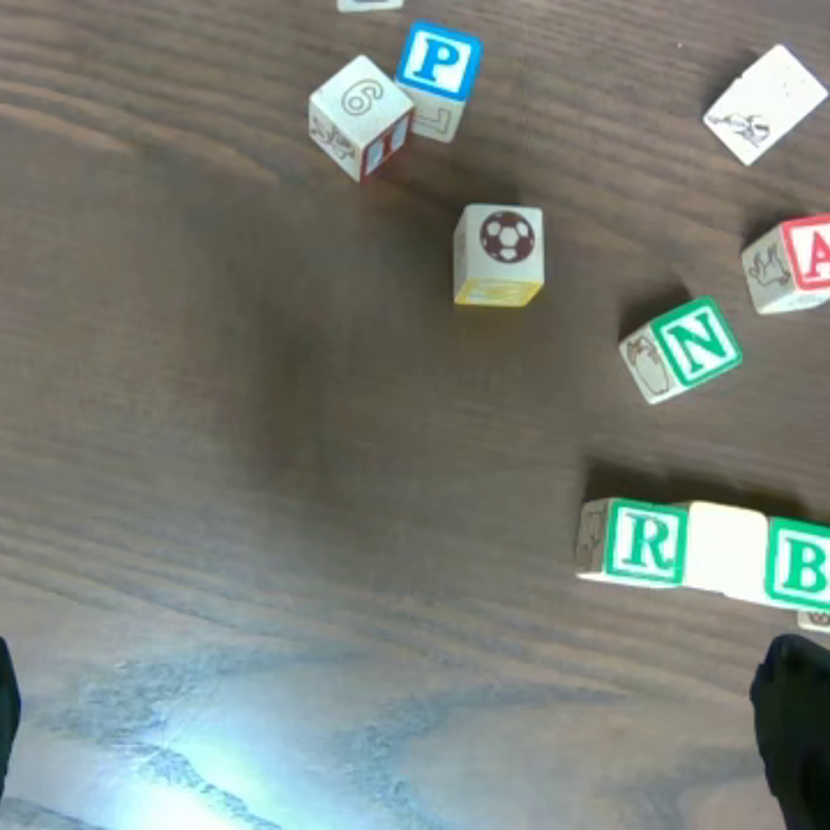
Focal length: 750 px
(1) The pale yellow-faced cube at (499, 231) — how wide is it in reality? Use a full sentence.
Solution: To grasp the pale yellow-faced cube at (499, 231), the gripper must open about 1.3 inches.
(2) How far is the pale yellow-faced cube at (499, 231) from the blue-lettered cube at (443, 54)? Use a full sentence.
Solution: As the crow flies, the pale yellow-faced cube at (499, 231) to the blue-lettered cube at (443, 54) is 3.0 inches.
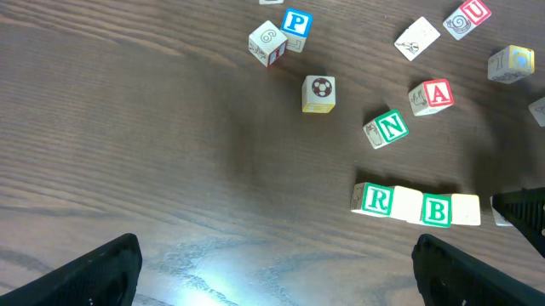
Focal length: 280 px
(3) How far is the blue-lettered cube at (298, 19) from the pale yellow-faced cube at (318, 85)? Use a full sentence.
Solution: As the crow flies, the blue-lettered cube at (298, 19) to the pale yellow-faced cube at (318, 85) is 3.0 inches.
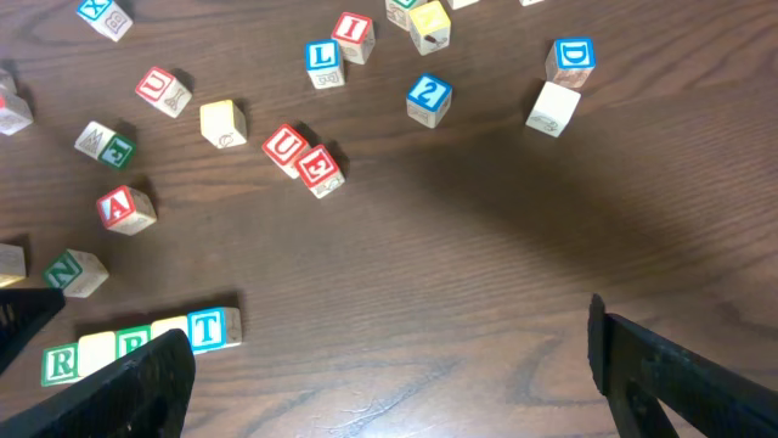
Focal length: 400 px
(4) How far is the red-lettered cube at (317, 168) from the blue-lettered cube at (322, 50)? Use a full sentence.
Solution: As the crow flies, the red-lettered cube at (317, 168) to the blue-lettered cube at (322, 50) is 4.6 inches.
